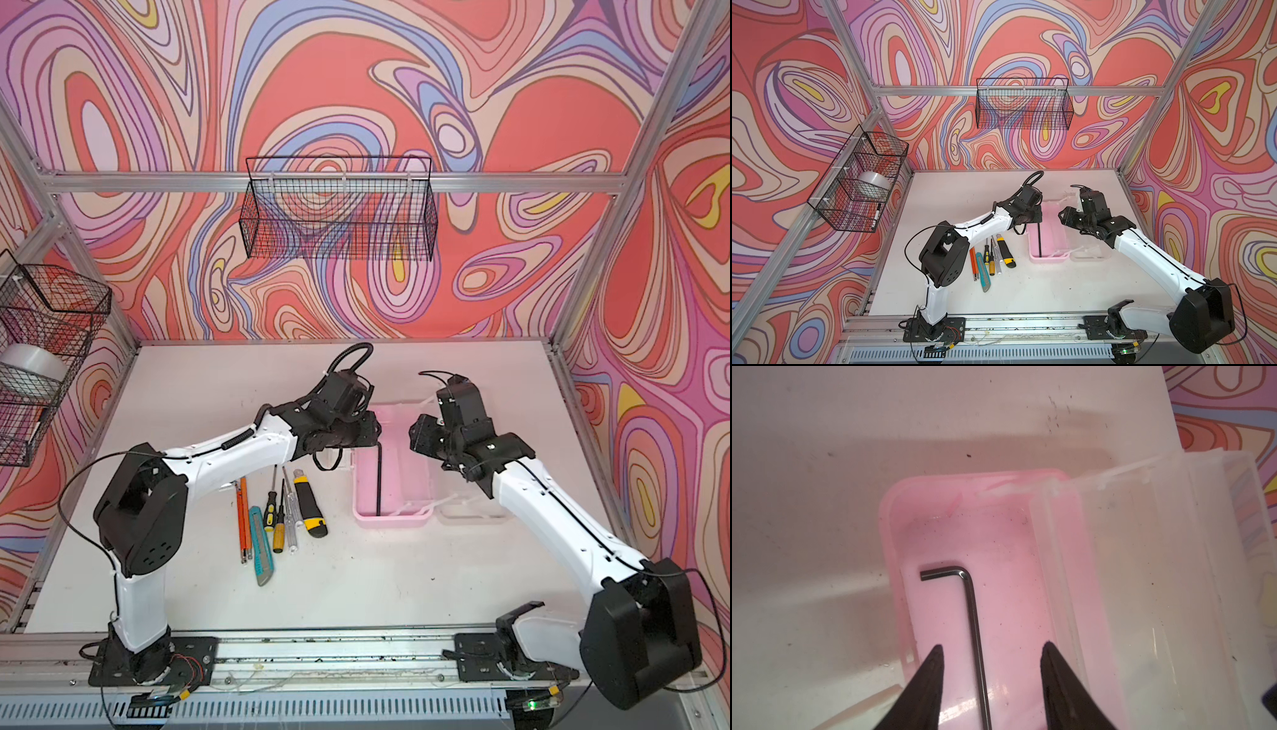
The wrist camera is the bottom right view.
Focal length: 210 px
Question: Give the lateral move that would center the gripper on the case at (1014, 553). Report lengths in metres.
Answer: 0.027m right

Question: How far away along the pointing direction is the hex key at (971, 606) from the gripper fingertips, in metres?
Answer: 0.089m

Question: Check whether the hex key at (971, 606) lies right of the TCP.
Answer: no

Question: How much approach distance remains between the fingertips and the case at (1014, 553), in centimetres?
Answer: 13.4cm

